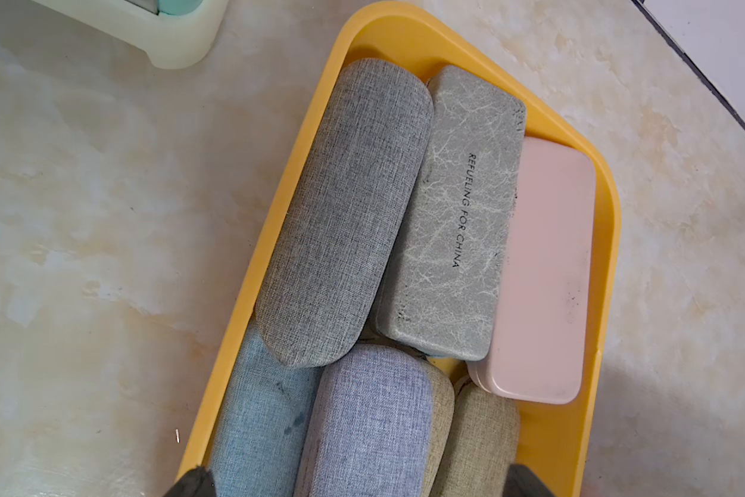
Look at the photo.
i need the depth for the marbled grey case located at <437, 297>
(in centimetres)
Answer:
Around 22.1 centimetres.
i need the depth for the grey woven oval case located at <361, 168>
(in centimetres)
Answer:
Around 20.1 centimetres.
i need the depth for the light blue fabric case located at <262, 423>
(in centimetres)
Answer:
Around 21.1 centimetres.
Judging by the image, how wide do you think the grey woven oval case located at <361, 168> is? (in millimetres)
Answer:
Around 55 millimetres.
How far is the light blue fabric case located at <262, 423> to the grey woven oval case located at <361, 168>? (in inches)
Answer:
Around 5.3 inches.
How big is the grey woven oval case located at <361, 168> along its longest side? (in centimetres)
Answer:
Around 15.7 centimetres.
